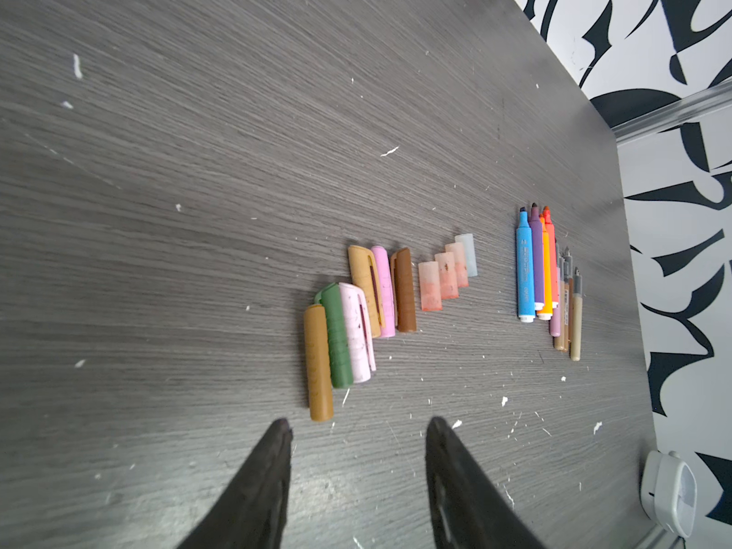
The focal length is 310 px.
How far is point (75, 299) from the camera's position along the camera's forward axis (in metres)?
0.122

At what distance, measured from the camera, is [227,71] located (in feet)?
0.558

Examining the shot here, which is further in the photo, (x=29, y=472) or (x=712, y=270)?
(x=712, y=270)

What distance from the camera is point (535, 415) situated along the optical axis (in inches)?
13.23

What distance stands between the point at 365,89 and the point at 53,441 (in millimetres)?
259

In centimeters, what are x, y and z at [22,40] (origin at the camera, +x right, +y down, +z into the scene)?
(-14.3, -9.0, 11.9)

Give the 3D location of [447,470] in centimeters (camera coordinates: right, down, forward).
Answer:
(1.9, 4.3, 7.5)

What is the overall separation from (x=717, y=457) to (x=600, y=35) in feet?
2.399

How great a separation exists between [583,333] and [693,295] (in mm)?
386

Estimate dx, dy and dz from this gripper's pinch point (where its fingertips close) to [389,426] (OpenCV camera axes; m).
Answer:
(0.019, 0.050, 0.118)

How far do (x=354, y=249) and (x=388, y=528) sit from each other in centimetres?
17.0

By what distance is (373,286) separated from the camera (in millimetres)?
205

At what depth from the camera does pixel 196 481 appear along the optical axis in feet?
0.467

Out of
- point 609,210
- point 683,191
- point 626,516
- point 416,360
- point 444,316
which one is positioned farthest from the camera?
point 683,191

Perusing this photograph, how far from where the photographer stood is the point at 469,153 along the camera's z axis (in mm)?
319

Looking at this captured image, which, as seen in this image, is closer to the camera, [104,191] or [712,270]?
[104,191]

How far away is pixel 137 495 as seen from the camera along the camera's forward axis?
0.129 meters

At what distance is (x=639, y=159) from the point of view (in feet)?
2.365

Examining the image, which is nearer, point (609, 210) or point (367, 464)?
point (367, 464)

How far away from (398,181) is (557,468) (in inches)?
13.42

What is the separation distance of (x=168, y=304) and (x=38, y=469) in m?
0.068

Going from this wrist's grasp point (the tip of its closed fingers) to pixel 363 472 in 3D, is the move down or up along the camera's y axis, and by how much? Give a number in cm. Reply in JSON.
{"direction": "down", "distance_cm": 6.9}

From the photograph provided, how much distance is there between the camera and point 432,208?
270 millimetres

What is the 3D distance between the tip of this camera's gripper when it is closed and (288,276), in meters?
0.106

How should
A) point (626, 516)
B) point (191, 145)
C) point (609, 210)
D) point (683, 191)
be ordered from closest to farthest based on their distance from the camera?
1. point (191, 145)
2. point (626, 516)
3. point (609, 210)
4. point (683, 191)

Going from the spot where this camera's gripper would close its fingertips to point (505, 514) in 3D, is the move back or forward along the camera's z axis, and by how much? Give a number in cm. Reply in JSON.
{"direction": "back", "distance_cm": 3.4}

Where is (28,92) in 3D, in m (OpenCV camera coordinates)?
(-0.139, -0.070, 0.119)
